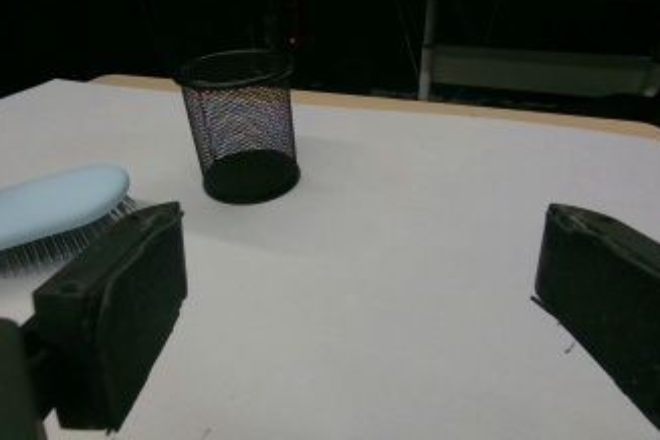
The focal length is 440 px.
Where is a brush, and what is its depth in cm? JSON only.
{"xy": [29, 225], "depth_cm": 27.6}
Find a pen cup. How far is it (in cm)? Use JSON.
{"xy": [233, 152], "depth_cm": 32.4}
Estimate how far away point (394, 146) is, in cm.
41.9
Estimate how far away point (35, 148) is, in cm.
45.3
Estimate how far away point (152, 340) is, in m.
0.080
